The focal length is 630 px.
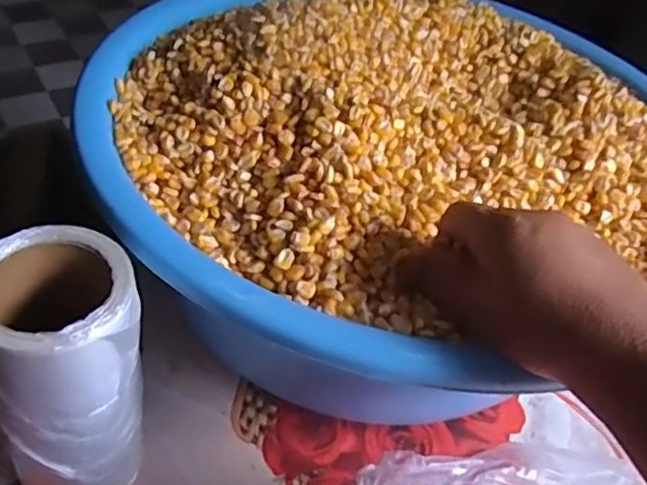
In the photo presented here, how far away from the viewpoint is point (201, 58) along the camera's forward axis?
0.444m

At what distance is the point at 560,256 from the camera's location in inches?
11.76

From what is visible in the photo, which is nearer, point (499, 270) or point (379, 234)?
point (499, 270)

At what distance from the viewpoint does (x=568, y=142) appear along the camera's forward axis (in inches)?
17.34

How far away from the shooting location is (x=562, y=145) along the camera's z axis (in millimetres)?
439

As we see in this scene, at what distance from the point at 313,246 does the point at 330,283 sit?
24mm

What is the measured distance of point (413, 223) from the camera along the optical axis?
1.263ft

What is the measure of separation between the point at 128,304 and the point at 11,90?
1571mm

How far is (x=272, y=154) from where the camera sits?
1.293ft

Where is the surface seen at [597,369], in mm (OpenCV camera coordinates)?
(110, 51, 274)

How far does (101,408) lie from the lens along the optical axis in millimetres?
321

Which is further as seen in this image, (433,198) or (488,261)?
(433,198)

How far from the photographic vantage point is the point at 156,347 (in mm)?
477

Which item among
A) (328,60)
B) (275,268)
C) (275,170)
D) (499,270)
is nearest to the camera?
(499,270)

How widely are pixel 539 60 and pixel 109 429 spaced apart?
1.351ft

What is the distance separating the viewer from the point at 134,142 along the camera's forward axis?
39.7cm

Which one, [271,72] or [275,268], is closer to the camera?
[275,268]

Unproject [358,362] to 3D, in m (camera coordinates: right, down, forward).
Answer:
(0.015, 0.058, 0.309)

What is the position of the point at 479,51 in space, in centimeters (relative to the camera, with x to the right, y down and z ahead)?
(12.1, -15.2, 51.3)

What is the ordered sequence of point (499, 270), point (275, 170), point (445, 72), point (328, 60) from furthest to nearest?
1. point (445, 72)
2. point (328, 60)
3. point (275, 170)
4. point (499, 270)

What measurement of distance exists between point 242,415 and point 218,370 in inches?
1.61

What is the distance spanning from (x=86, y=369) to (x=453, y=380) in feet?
0.578

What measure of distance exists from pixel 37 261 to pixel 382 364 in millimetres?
186
